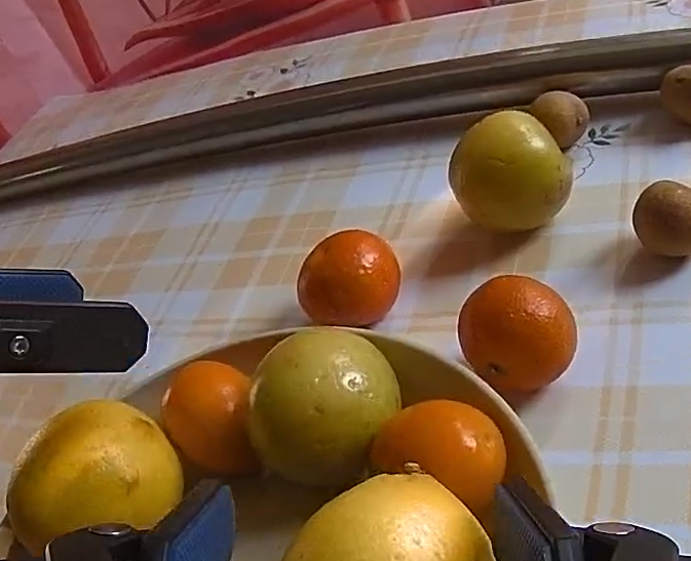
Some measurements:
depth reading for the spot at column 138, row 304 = 36.5 centimeters
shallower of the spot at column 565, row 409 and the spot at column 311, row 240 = the spot at column 565, row 409
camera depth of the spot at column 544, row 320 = 22.2 centimeters
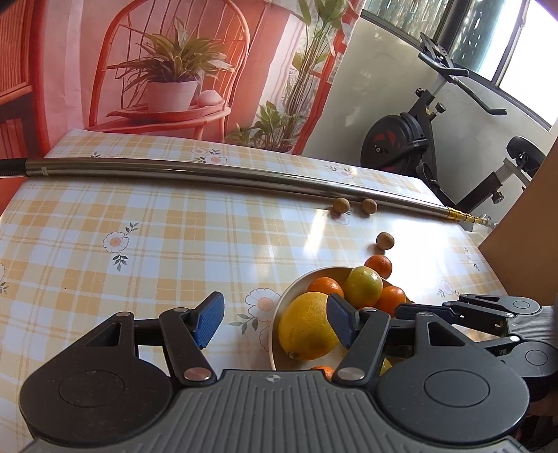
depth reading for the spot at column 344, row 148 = 157.0 centimeters
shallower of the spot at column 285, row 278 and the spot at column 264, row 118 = the spot at column 285, row 278
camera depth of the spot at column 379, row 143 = 131.0 centimeters
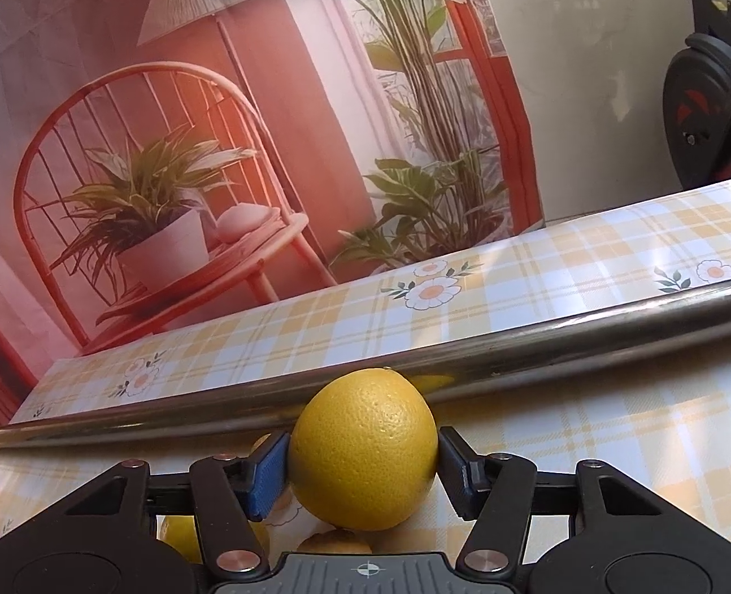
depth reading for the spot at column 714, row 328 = 14.0 centimeters
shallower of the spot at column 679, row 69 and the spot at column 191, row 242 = the spot at column 191, row 242
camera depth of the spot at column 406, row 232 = 74.5 centimeters
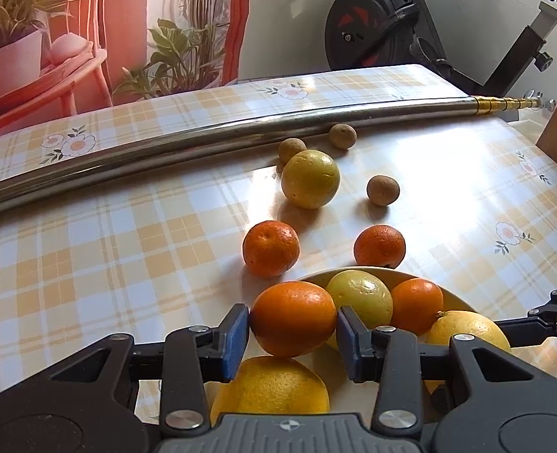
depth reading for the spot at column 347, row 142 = 35.1 centimeters
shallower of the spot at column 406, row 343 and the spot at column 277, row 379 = the spot at column 406, row 343
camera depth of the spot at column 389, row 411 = 6.3 centimeters
